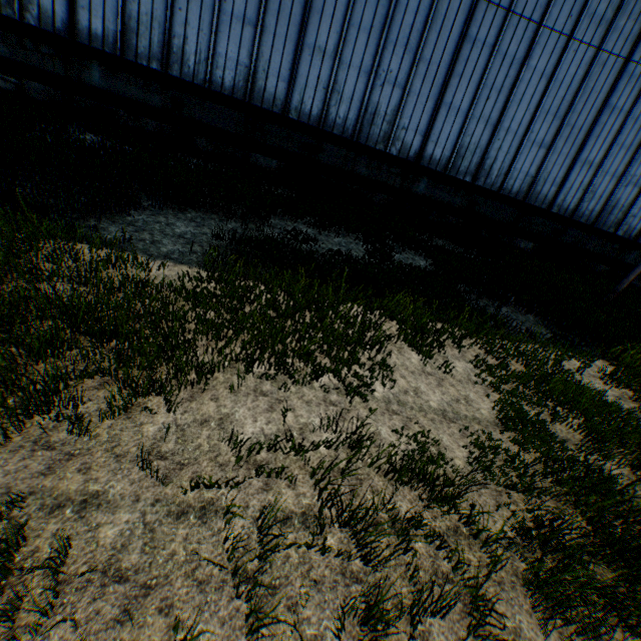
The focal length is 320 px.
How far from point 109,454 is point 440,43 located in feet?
53.2

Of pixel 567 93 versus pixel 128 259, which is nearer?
pixel 128 259

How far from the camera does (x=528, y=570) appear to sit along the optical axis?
355cm

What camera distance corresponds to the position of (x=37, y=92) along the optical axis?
1106cm

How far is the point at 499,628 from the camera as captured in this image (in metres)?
3.03

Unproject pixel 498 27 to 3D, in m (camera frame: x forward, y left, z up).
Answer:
(12.17, -6.75, 11.13)

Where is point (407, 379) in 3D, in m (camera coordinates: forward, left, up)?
(5.55, -1.50, -1.01)

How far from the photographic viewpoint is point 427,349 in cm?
651

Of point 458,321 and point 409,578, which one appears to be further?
point 458,321

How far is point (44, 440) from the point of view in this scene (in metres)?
3.10

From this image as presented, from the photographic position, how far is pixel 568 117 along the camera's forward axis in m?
13.8

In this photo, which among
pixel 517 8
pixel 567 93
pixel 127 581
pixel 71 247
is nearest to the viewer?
pixel 127 581

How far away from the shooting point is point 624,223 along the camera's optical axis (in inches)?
645

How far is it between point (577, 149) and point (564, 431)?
49.0 ft

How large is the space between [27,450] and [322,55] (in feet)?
46.9

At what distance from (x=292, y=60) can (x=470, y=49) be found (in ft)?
22.5

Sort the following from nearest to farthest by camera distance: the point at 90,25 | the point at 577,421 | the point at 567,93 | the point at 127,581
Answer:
the point at 127,581, the point at 577,421, the point at 90,25, the point at 567,93

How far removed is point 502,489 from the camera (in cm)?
432

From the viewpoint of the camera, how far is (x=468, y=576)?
3.15 m

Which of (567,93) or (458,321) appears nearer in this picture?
(458,321)

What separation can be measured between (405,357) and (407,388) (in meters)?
0.83

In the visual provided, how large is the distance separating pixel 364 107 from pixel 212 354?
12.3m

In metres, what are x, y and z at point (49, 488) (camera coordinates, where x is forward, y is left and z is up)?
(2.82, 2.38, -1.48)
